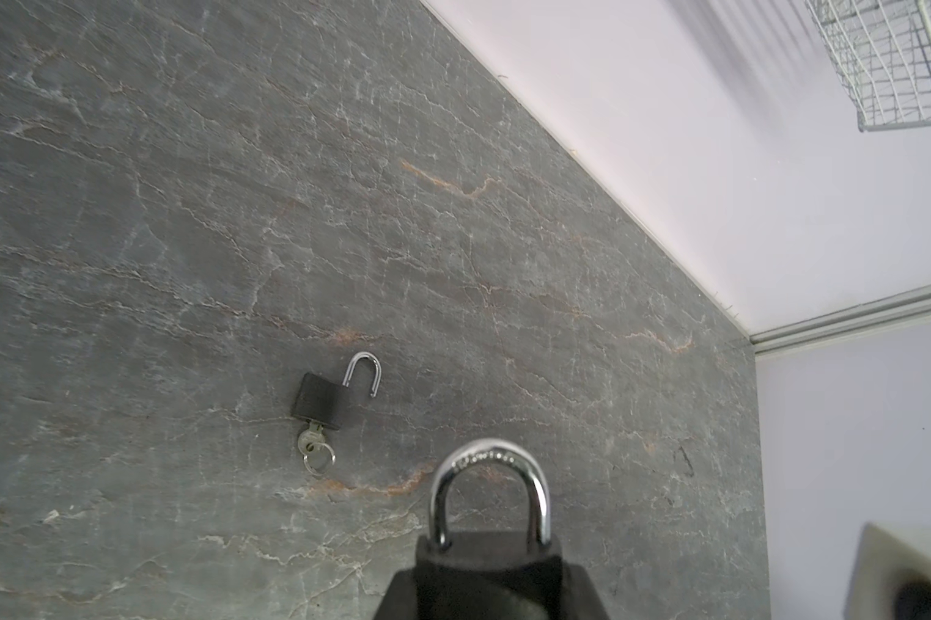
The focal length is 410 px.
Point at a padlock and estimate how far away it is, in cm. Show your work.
Pixel: (486, 576)
Edge pixels: (415, 562), (562, 562)
Size in pixels = 562 - 415 = 147 px
Real size: about 3.1 cm
Distance from the camera = focal length * real size / size in pixels = 410 * 3.1 / 147 = 8.6 cm
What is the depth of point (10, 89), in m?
0.23
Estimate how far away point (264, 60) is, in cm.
31.8
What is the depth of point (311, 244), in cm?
30.6
